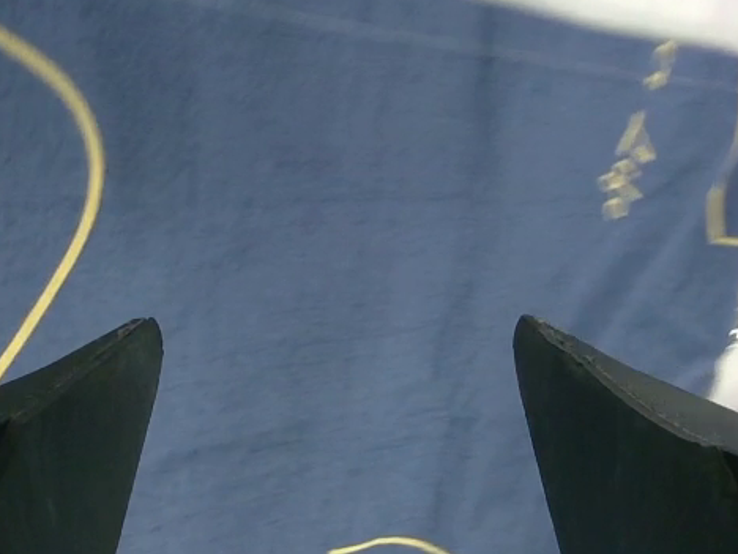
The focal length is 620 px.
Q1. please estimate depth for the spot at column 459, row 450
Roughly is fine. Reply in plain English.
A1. Somewhere near 13 inches.

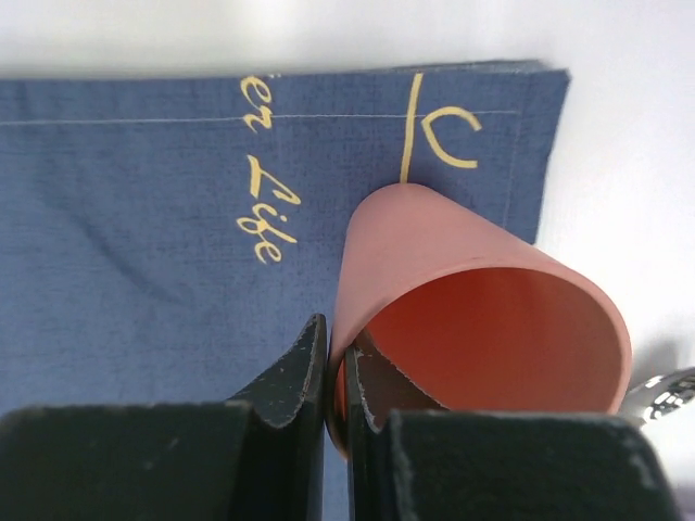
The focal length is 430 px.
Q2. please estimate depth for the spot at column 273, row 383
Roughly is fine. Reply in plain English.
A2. Somewhere near 3 inches.

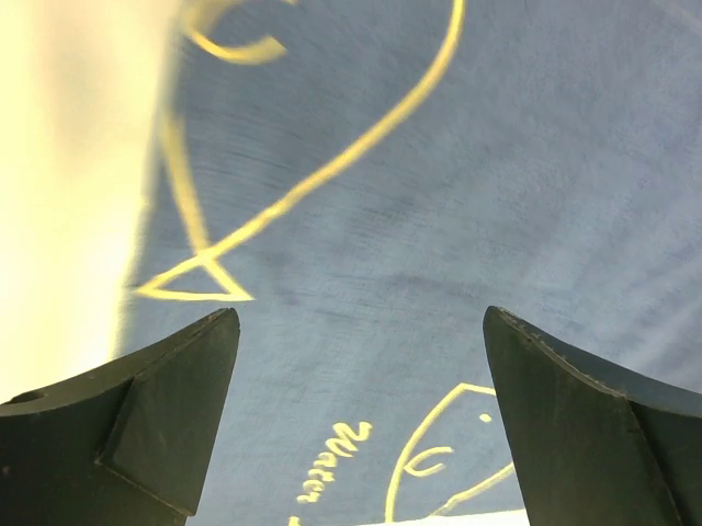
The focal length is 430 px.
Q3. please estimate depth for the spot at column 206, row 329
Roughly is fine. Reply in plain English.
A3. Somewhere near 5 inches.

